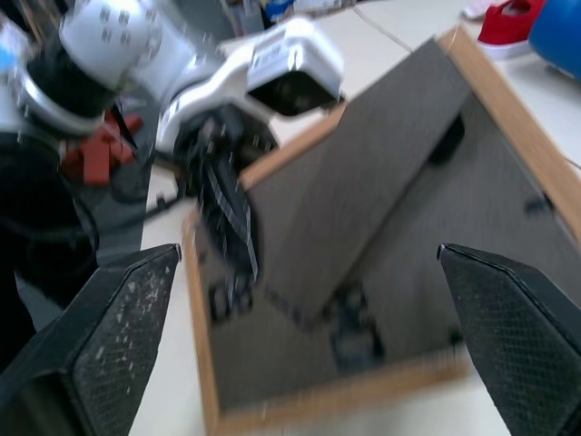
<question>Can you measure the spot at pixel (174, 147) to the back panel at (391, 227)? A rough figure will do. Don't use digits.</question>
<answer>one hundred fifty millimetres</answer>
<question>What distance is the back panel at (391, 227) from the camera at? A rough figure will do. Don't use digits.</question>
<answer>one hundred thirty millimetres</answer>
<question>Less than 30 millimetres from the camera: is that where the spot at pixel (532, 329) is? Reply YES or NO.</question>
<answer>NO</answer>
